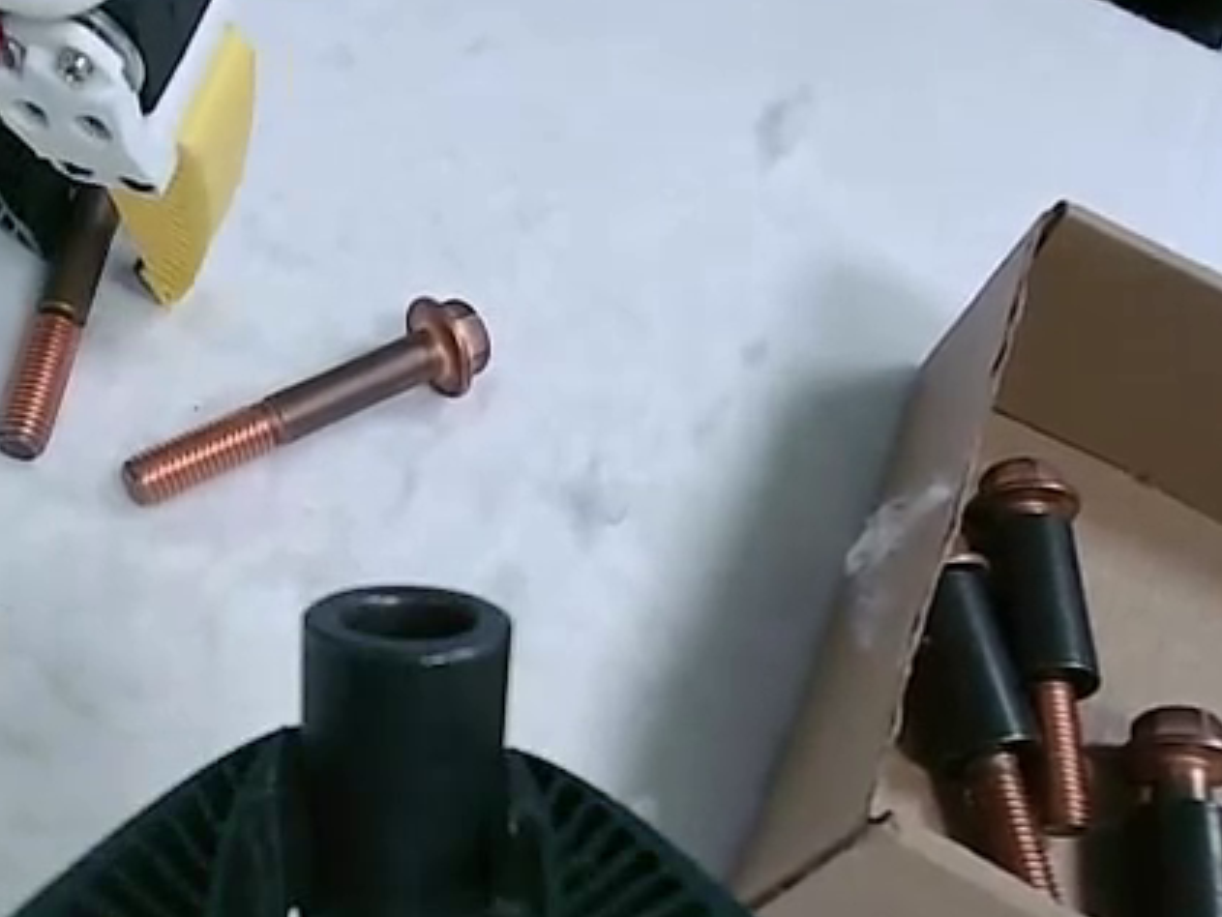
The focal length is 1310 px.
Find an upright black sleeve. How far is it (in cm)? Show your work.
Location: (404, 706)
Endpoints: (301, 798), (505, 802)
Apparent size = √((505 − 301)² + (802 − 798)²) = 204 px
Physical size ≈ 2.1 cm
Distance from the camera = focal length × physical size ÷ apparent size = 1310 × 2.1 ÷ 204 = 13.5 cm
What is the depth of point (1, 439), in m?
0.23
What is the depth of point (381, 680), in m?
0.12
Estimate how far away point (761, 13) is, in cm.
34.8
